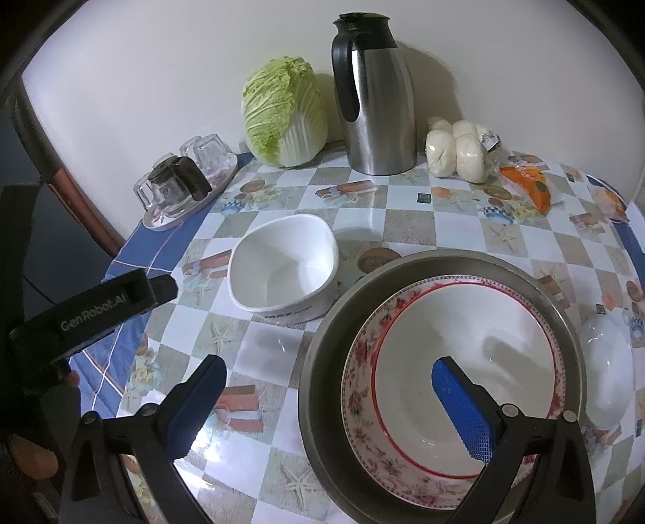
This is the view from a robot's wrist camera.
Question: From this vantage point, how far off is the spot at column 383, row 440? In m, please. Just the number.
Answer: 0.147

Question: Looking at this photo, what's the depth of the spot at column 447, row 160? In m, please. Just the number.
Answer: 0.305

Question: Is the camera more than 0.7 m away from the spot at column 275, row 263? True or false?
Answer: false

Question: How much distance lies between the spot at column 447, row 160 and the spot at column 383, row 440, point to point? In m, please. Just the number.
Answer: 0.362

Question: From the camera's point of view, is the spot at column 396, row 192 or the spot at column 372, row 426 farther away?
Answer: spot at column 396, row 192

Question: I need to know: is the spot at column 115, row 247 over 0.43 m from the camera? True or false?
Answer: true

